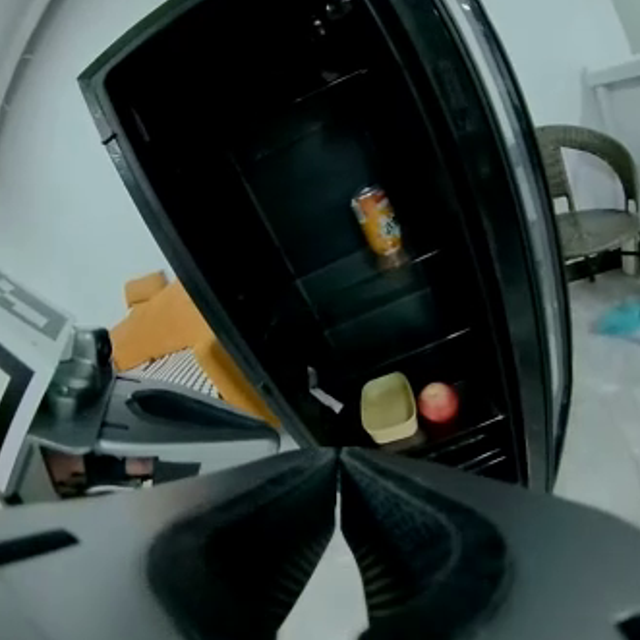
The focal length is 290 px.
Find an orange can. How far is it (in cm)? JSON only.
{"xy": [378, 223], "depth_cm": 48.6}
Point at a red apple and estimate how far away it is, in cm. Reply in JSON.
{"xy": [436, 405], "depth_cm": 53.0}
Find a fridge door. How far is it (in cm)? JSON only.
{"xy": [465, 140], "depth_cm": 25.2}
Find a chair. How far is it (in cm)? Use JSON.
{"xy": [600, 231], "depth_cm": 63.5}
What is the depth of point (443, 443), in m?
0.54
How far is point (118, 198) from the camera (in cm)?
146.9
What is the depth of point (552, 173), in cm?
81.4
